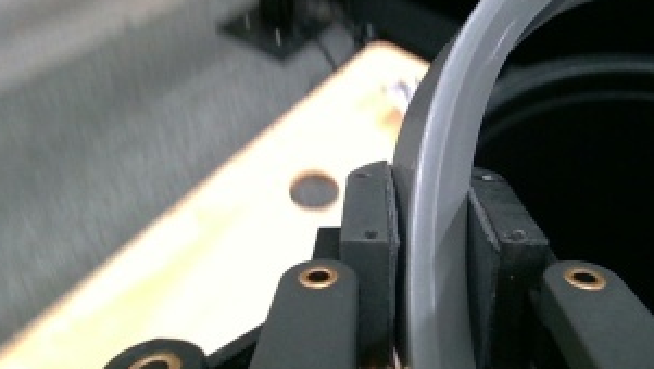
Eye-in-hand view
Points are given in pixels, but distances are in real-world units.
From pixel <35, 153>, how far is pixel <457, 239>?

Around 1460 mm.

Of the two, pixel <448, 311> and pixel <209, 55>, which one is farther back?

Pixel <209, 55>.

Estimate depth: pixel <172, 287>.

Around 400 mm.

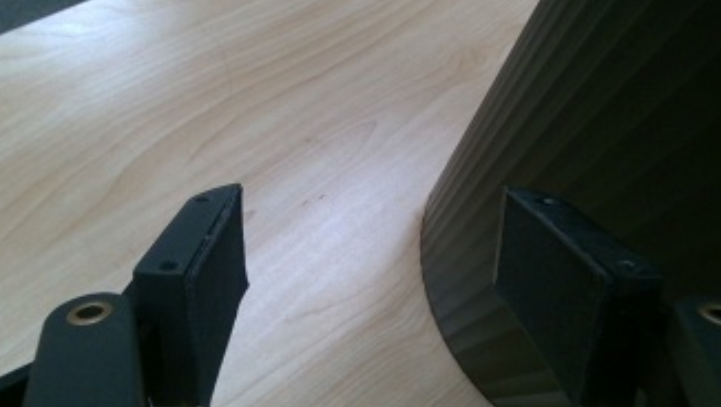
From pixel <366, 169>, how far is pixel <472, 71>?

Around 119 mm.

Of the two, pixel <472, 71> and pixel <494, 341>, which one is farther back?

Pixel <472, 71>.

Estimate depth: pixel <359, 388>.

Around 230 mm.

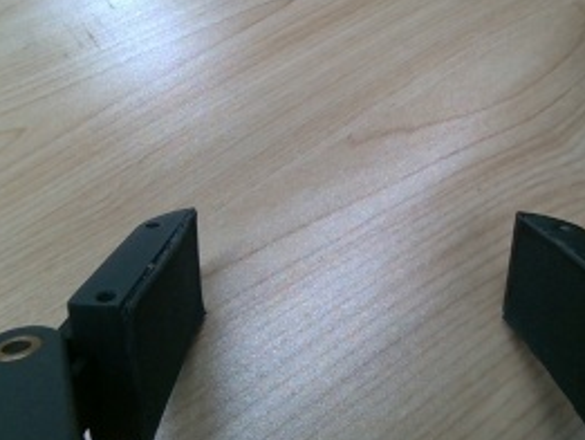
From pixel <344, 93>, how far is pixel <117, 391>?

Around 99 mm.

Of the two, pixel <344, 93> and pixel <117, 391>, which one is farther back?

Pixel <344, 93>.

Estimate depth: pixel <93, 414>.

Around 69 mm.

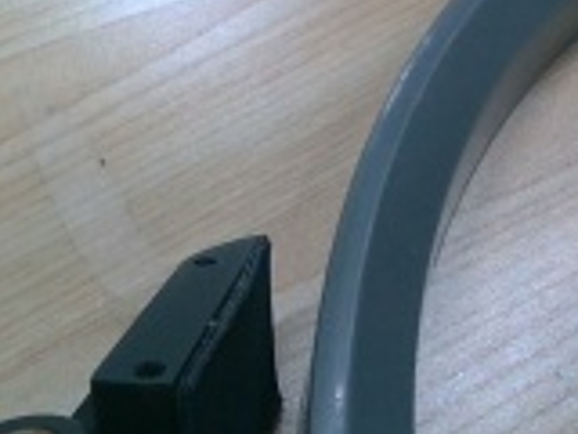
From pixel <478, 204>, how far is pixel <5, 99>?

Around 81 mm.

Of the two, pixel <471, 363> and pixel <5, 99>, which one is farther back?

Pixel <5, 99>.

Estimate depth: pixel <485, 265>.

Around 118 mm.

